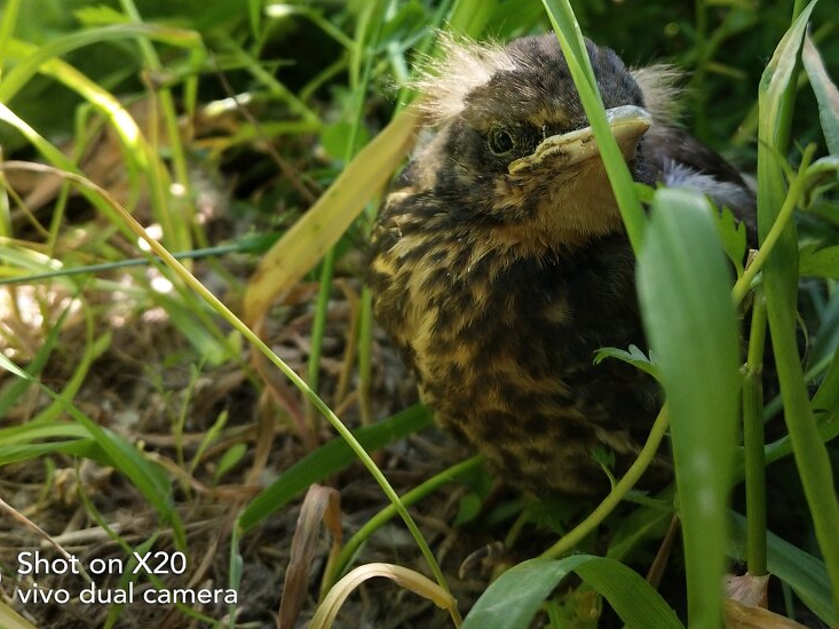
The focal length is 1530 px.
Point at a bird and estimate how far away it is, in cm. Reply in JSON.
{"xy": [532, 254], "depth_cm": 36.2}
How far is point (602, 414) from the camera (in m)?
0.351
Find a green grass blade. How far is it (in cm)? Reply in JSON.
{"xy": [786, 318], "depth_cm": 27.8}
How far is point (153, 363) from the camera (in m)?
0.434
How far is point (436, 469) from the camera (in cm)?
41.1
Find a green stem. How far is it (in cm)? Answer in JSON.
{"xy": [753, 442], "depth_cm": 29.6}
